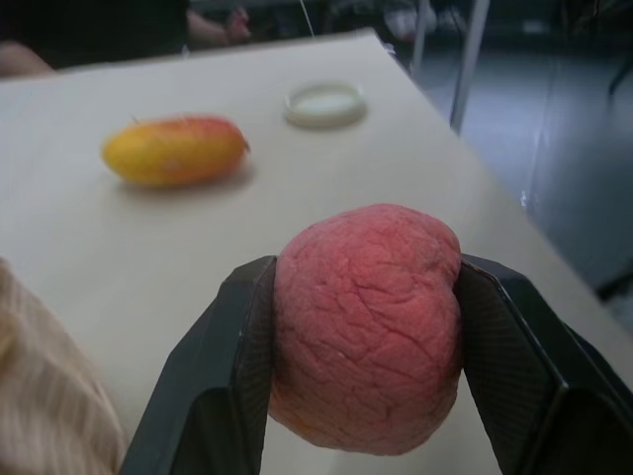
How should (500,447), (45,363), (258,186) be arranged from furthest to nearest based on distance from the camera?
(258,186) → (45,363) → (500,447)

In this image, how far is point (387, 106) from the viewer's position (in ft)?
1.33

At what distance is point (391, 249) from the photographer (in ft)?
0.27

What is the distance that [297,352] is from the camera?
78 mm

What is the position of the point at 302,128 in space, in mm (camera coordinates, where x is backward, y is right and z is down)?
(-381, -15, -108)

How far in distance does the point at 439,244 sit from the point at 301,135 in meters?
0.30

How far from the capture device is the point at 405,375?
2.87 inches

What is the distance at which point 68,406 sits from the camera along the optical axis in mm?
142

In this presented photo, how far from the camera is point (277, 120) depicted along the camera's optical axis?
396 millimetres

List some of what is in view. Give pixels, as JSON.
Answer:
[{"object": "white ring", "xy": [324, 103]}]

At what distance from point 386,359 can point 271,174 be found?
26.4 centimetres

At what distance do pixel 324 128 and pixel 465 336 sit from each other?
12.81 inches

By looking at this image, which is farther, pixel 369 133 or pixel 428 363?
pixel 369 133

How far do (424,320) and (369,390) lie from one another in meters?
0.02

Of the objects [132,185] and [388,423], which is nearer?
[388,423]

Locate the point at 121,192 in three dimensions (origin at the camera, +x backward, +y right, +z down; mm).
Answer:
(-313, -158, -37)

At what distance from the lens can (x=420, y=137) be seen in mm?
358

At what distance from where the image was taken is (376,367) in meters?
0.07
